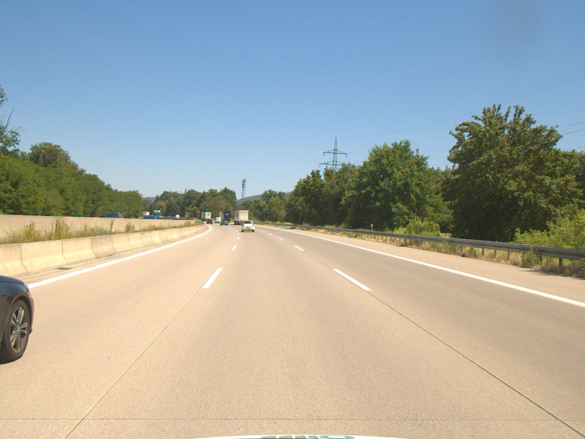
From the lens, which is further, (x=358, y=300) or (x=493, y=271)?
(x=493, y=271)

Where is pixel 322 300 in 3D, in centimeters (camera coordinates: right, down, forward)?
(59, 150, 1153)

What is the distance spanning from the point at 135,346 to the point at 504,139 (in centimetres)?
3138

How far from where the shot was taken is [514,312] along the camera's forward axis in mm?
10281

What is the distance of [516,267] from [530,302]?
32.0ft

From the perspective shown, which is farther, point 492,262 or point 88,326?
point 492,262

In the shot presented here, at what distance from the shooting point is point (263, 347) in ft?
23.6

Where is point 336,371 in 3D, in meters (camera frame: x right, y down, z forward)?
(0.44, 1.48, 6.05)

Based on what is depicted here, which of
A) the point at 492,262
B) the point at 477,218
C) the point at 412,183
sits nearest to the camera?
the point at 492,262

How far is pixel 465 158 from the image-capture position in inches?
1472

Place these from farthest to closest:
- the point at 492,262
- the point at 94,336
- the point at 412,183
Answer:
the point at 412,183, the point at 492,262, the point at 94,336

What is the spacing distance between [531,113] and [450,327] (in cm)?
2969

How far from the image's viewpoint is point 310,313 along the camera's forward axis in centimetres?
988

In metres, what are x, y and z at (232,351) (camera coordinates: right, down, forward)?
(-0.71, 1.48, 6.98)

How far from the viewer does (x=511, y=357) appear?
691cm

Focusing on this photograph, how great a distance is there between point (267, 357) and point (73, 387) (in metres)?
2.15

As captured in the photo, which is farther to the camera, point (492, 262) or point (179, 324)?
point (492, 262)

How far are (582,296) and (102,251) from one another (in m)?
18.3

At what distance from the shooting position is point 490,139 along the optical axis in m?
36.3

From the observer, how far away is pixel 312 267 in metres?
19.6

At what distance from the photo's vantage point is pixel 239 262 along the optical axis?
21806mm

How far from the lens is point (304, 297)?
1197 centimetres

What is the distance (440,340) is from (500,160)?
30.1 metres
